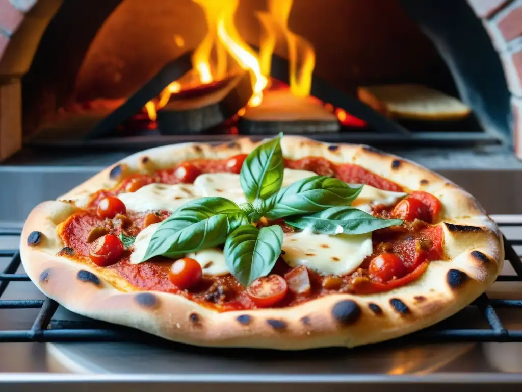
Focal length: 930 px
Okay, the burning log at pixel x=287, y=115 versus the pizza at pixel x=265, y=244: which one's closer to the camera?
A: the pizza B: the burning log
A
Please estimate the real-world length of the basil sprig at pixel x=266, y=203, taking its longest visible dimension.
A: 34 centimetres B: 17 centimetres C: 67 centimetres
B
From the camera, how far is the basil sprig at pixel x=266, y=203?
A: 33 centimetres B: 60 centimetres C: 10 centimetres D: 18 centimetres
B
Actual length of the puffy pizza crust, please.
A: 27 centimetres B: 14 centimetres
A
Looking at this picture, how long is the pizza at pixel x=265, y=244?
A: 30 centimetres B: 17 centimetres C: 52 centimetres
A
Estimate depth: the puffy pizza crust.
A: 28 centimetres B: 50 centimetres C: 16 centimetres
B
